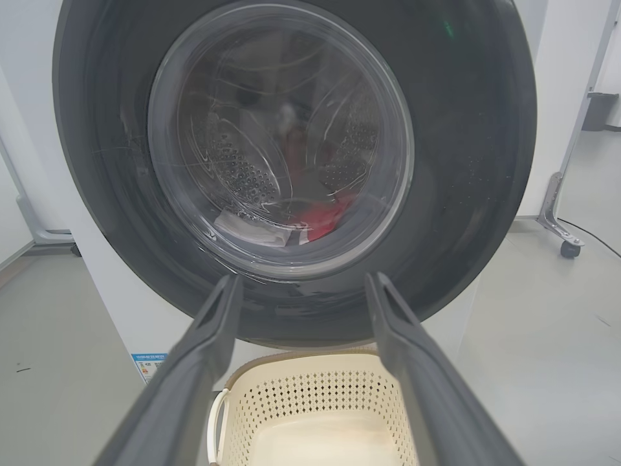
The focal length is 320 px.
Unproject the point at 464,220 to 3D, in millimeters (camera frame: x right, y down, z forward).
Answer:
(156, -13, 326)

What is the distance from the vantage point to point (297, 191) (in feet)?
1.39

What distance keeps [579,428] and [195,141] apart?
0.82 metres

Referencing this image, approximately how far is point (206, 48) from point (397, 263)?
1.003 feet

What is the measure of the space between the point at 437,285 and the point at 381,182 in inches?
5.34

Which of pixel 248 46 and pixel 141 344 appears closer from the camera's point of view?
pixel 248 46

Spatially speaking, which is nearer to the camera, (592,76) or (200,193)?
(200,193)

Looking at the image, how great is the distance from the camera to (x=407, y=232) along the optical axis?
366 millimetres

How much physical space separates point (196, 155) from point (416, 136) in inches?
9.89

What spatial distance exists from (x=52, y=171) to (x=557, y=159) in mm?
1198

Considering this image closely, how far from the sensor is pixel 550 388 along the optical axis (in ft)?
2.10

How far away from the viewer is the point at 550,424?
56.8 centimetres

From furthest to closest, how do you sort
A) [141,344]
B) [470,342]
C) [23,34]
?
1. [470,342]
2. [141,344]
3. [23,34]

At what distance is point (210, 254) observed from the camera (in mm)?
386

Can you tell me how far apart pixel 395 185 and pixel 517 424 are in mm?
530

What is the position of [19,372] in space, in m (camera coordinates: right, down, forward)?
(-0.524, 0.251, 0.519)

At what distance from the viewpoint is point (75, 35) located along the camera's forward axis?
0.835 feet

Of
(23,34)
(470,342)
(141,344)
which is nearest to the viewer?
(23,34)

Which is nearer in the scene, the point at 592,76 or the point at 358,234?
the point at 358,234

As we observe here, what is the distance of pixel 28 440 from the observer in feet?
1.40

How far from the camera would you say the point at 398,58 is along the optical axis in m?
0.30

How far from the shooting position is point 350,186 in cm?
41.0

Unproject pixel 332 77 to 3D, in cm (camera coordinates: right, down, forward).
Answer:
(2.5, -16.9, 35.1)
